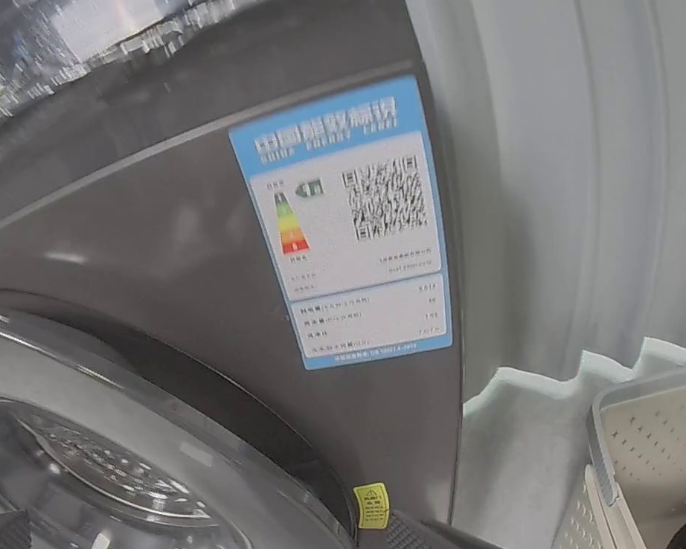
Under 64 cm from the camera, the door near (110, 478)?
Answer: Yes.
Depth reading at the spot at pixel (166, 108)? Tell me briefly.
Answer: Looks like 12.6 cm.
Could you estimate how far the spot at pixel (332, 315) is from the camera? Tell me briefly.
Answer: Close to 16.8 cm.
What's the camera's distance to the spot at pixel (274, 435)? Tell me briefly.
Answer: Roughly 19.0 cm.
